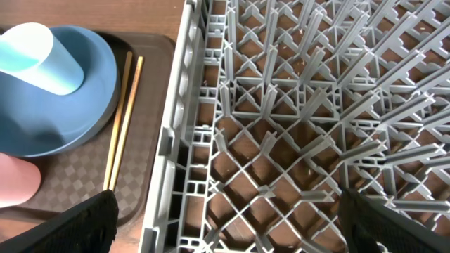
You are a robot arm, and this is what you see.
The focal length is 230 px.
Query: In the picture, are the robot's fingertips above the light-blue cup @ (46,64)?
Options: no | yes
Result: no
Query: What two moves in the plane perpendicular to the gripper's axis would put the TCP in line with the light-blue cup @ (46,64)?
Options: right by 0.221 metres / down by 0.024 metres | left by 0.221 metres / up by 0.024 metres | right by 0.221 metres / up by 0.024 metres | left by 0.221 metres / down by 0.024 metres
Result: left by 0.221 metres / up by 0.024 metres
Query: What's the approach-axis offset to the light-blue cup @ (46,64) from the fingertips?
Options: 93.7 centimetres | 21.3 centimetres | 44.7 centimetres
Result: 21.3 centimetres
